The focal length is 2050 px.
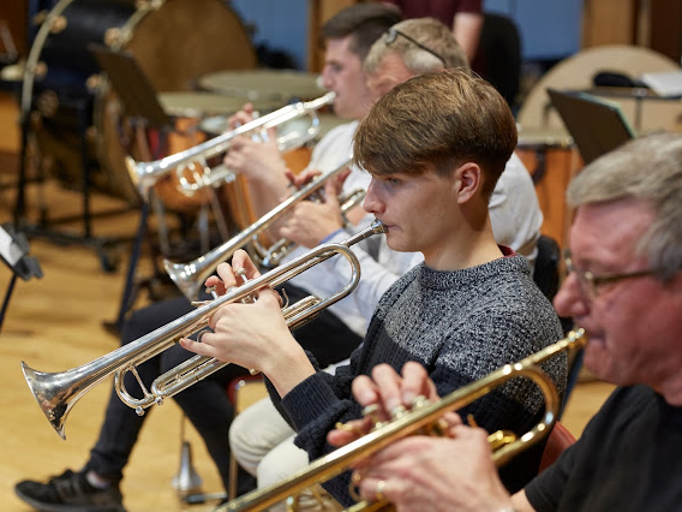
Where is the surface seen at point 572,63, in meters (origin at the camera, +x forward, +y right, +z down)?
(9.88, 1.12, -0.93)

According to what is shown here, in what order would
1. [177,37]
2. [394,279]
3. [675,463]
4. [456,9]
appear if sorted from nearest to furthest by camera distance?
[675,463]
[394,279]
[456,9]
[177,37]

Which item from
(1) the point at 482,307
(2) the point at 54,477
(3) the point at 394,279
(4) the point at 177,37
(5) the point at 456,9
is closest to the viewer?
(1) the point at 482,307

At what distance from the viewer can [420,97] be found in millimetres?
3074

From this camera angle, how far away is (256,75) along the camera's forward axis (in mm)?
9900

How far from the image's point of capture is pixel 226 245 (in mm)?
4700

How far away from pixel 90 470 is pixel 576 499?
3.05 metres

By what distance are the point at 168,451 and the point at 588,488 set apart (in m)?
3.82

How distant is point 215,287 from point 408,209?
21.9 inches

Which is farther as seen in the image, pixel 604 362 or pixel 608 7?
pixel 608 7

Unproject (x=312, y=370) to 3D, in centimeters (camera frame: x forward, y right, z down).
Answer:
(299, -4, 17)

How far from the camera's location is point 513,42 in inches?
368

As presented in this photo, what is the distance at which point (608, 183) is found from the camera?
2188 mm

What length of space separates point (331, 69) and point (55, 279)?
4175 mm

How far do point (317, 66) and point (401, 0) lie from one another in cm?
469

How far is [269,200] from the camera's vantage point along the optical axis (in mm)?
5392

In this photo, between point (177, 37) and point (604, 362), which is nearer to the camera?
point (604, 362)

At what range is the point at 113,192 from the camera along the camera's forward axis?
10.4m

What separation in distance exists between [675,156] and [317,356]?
2.77 metres

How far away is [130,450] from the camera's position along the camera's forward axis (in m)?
5.22

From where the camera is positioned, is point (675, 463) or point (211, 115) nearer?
point (675, 463)

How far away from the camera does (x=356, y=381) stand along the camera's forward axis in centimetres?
234

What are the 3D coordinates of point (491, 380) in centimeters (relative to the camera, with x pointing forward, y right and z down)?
(230, 17, 14)
